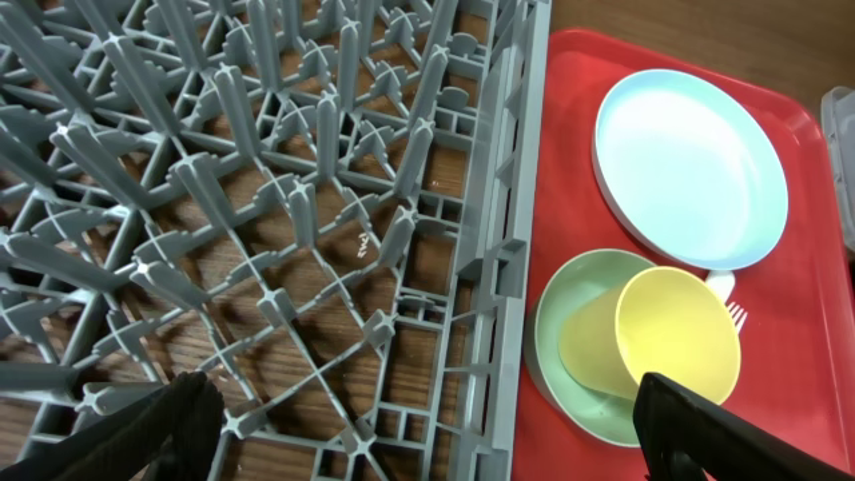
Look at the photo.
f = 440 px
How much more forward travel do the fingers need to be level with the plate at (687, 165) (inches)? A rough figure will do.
Approx. 12 inches.

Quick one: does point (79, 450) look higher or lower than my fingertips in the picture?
Point (79, 450) is lower in the picture.

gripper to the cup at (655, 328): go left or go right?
Right, no doubt.

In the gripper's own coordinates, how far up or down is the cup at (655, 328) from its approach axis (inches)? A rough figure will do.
The gripper should go 4 inches down.

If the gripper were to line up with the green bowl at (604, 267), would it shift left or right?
That's right.

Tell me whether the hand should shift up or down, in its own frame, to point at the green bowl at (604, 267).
Shift down.

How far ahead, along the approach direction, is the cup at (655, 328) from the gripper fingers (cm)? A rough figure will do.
I'd say 15 centimetres.

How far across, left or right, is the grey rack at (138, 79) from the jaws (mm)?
154 millimetres left.

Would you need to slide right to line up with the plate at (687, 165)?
Yep.

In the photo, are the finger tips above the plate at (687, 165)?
Nope.

